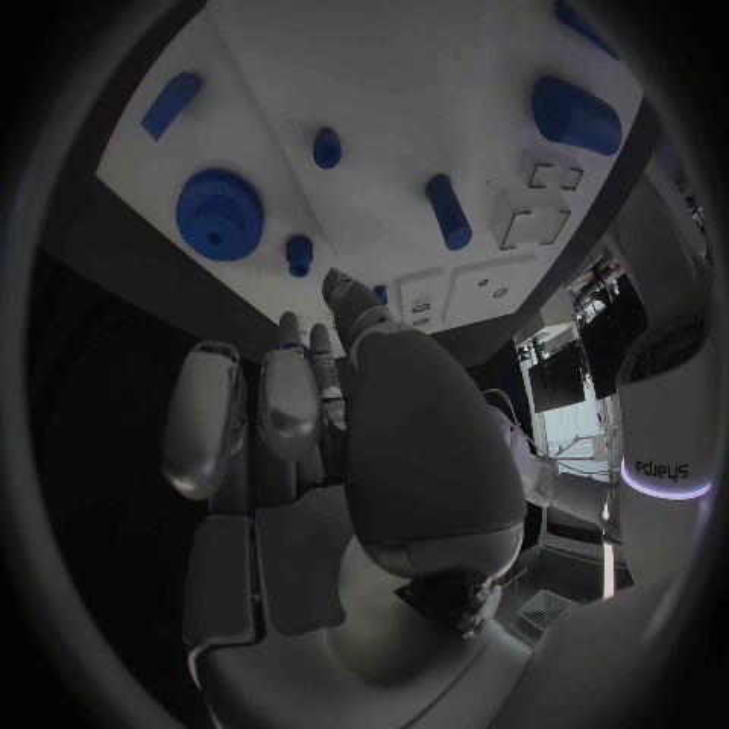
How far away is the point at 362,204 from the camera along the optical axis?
0.116 meters

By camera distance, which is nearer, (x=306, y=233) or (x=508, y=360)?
(x=306, y=233)

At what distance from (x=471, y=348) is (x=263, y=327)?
479 mm

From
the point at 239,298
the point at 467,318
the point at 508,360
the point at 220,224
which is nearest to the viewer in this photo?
the point at 220,224

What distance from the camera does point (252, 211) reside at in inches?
4.15

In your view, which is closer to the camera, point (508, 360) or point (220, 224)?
point (220, 224)

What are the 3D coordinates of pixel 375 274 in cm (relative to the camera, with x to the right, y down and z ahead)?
(1.7, -7.3, 19.8)

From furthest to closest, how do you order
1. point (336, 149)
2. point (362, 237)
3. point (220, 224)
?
point (362, 237)
point (220, 224)
point (336, 149)

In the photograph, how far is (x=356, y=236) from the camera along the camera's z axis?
0.455 ft

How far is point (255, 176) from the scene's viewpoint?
0.313 feet

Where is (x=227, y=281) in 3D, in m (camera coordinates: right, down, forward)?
(-0.129, -0.064, 0.167)

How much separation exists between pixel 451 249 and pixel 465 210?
2.75 inches

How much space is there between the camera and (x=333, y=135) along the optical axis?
0.072 m

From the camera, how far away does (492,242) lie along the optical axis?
0.168 meters

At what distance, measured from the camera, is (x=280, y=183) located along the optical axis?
103 mm

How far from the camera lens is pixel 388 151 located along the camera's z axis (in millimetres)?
86

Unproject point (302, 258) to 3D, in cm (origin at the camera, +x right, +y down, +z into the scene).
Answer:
(-4.3, -6.4, 14.3)

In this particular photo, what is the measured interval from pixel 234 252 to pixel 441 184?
0.460 feet

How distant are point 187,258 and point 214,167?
0.271 ft

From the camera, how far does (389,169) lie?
9.6 centimetres

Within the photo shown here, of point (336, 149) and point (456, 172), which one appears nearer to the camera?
point (336, 149)

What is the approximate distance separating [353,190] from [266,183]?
0.055 m

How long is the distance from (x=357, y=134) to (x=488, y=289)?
0.228 m
